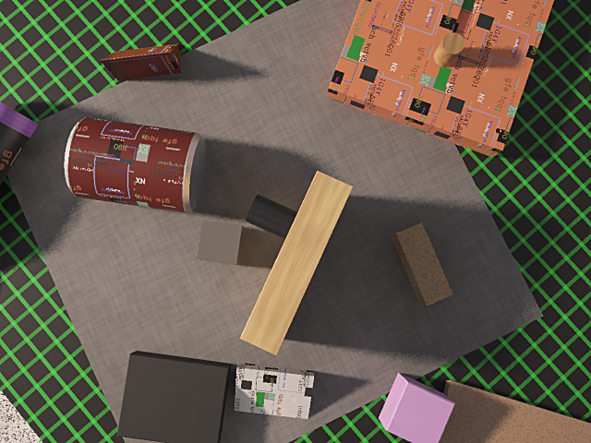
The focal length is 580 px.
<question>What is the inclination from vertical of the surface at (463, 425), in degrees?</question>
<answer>78</answer>
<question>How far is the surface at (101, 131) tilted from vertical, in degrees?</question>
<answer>56</answer>
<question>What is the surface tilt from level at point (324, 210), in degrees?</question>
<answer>0</answer>
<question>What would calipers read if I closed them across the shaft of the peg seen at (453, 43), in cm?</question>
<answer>2.0</answer>
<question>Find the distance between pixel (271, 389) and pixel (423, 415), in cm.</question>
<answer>13.7</answer>
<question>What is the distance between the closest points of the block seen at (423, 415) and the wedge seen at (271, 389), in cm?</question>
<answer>6.6</answer>
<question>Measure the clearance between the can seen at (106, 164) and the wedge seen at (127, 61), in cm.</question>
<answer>5.0</answer>
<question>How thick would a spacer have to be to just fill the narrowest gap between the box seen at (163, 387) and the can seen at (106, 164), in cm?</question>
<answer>13.5</answer>
